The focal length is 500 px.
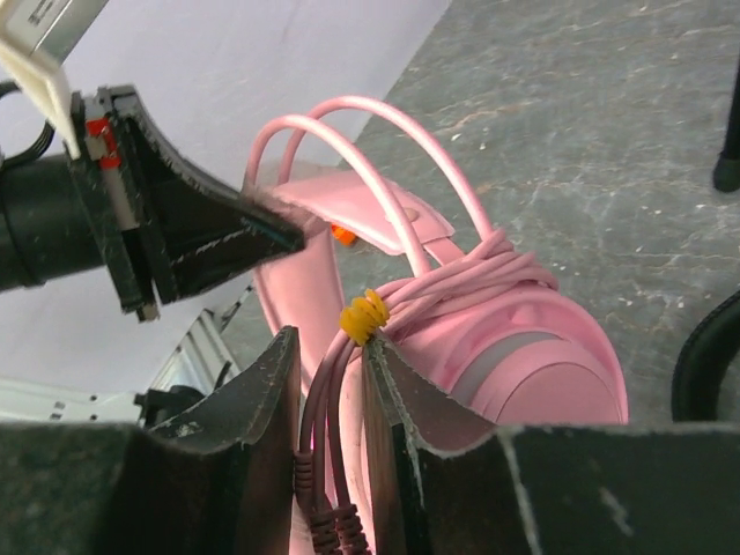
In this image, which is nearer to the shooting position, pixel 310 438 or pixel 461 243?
pixel 310 438

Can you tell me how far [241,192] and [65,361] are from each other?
1.934ft

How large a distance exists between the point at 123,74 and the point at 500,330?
2.044 feet

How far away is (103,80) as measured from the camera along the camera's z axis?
0.591 metres

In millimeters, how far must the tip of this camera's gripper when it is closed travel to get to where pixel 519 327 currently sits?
60

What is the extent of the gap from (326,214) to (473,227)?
1.012ft

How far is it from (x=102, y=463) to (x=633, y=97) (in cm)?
50.9

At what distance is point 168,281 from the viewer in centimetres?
23.7

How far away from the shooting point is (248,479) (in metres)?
0.061

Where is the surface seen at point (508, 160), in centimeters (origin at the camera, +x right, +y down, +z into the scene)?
(13.7, -11.7, 50.7)

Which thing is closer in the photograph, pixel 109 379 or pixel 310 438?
pixel 310 438

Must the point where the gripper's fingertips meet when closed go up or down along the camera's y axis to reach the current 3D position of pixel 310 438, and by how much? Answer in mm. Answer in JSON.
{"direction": "down", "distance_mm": 25}

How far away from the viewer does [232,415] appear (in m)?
0.080

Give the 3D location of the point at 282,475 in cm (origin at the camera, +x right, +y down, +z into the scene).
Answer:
(-1.8, 4.0, 10.0)

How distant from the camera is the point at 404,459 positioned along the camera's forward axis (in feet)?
0.221

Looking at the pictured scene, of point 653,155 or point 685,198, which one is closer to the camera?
point 685,198

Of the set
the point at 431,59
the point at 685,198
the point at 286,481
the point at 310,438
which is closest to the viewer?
the point at 286,481

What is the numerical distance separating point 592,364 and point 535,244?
290mm

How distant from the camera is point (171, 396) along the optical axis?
1.514 ft

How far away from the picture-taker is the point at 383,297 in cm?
15.0

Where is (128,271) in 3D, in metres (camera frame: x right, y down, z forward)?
(-0.109, -0.003, 0.218)

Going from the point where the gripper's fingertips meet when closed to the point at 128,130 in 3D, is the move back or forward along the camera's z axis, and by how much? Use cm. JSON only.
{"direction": "forward", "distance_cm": 5.4}

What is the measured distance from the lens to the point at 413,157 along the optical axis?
1.999 ft

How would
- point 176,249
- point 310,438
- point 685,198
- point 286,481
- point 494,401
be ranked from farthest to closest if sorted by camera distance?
point 685,198 → point 176,249 → point 494,401 → point 310,438 → point 286,481

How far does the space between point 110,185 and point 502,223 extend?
35.9 centimetres

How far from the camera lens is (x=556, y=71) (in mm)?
520

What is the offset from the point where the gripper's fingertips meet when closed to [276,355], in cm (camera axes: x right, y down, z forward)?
(-1.0, 0.1, -3.4)
